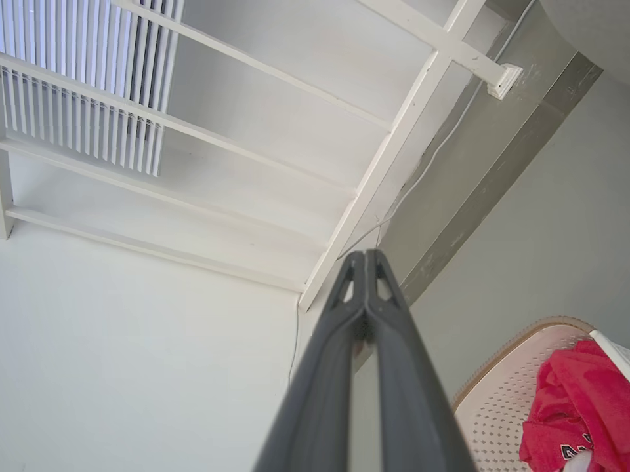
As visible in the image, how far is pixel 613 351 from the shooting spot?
0.271m

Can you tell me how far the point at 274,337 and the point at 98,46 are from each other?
884mm

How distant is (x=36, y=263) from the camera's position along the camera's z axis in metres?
0.924

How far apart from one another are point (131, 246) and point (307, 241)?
0.498m

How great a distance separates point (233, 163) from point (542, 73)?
2.783 ft

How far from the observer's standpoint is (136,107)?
746 mm

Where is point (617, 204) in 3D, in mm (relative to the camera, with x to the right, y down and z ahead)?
(458, -48, 429)

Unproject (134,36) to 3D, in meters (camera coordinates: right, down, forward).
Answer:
(-0.377, -0.420, 0.703)

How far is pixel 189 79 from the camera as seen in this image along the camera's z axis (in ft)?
2.995

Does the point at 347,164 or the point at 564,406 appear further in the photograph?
the point at 347,164

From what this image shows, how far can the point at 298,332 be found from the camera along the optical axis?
3.562 feet

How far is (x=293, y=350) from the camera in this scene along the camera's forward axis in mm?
1078

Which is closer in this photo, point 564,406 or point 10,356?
point 564,406

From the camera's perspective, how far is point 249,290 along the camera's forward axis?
3.466 feet

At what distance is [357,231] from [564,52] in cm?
72.9

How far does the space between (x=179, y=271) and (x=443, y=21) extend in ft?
3.325

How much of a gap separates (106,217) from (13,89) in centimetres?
36.5

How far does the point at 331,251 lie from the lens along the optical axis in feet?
3.095

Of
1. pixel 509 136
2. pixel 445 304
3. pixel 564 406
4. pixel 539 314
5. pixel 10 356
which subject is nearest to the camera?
pixel 564 406

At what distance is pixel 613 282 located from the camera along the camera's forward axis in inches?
16.03

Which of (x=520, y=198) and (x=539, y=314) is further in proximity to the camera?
(x=520, y=198)

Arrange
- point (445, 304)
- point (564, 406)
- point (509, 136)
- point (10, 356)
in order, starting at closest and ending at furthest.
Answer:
point (564, 406) < point (509, 136) < point (445, 304) < point (10, 356)

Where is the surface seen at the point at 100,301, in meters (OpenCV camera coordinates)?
(-0.592, 0.181, 0.950)
